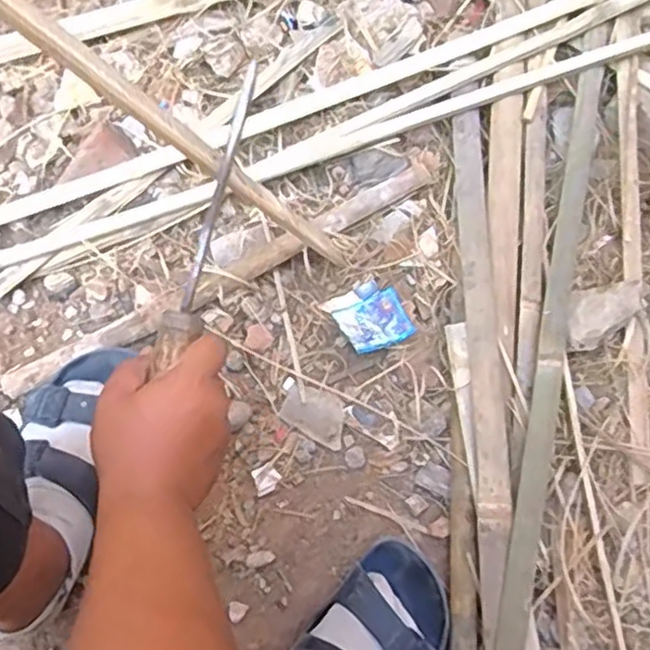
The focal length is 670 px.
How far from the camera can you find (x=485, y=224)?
2.311 feet

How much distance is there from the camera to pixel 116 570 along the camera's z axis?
0.347 m

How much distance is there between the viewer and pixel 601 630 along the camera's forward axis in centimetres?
60.8

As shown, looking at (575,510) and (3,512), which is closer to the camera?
(3,512)

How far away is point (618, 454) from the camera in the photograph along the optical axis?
671mm

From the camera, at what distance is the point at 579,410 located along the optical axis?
26.79 inches

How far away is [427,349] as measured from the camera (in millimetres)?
702

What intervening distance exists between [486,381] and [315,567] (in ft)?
0.810

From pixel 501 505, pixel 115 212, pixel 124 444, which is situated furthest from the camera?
pixel 115 212

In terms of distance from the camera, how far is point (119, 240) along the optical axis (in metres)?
0.741

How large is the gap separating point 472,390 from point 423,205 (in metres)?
0.219

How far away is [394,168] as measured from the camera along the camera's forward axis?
0.740 metres

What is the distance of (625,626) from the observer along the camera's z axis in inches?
24.82

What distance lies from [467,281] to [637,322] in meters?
0.177

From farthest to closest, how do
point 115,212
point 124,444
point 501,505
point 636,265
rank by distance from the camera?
1. point 115,212
2. point 636,265
3. point 501,505
4. point 124,444

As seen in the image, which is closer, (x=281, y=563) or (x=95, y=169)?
(x=281, y=563)

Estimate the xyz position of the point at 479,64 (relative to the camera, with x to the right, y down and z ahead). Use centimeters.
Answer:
(17.1, -28.9, 74.4)

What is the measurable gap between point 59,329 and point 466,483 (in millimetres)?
458

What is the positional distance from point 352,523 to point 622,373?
1.028 ft

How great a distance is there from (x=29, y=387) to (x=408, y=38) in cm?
57.3

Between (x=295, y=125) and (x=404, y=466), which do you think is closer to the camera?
(x=404, y=466)

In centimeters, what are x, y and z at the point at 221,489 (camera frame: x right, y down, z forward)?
(-10.5, 16.7, 68.2)

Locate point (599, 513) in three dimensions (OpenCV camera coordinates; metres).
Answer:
(0.265, 0.182, 0.647)
